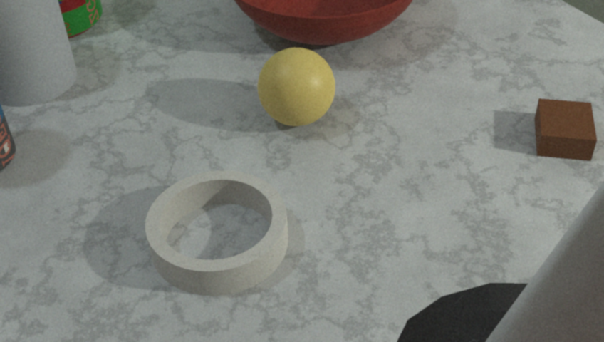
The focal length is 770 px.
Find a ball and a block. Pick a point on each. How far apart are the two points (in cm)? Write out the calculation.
Ball: at (296, 86), depth: about 58.4 cm
Block: at (565, 130), depth: about 58.1 cm
Gap across the image: about 20.6 cm
Depth gap = 58.4 - 58.1 = 0.3 cm
Straight-line distance = sqrt(gap across the image^2 + depth gap^2) = sqrt(20.6^2 + 0.3^2) = 20.6 cm
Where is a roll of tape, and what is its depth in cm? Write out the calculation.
Location: (223, 270)
Opposite edges: (149, 246), (286, 219)
Apparent size = sqrt((286 - 149)^2 + (246 - 219)^2) = 140 px
True size: about 9.2 cm
Distance from the camera = focal length * true size / apparent size = 770 * 9.2 / 140 = 50.6 cm
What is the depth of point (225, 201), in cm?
56.0
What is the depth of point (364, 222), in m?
0.543
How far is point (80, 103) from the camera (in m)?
0.659
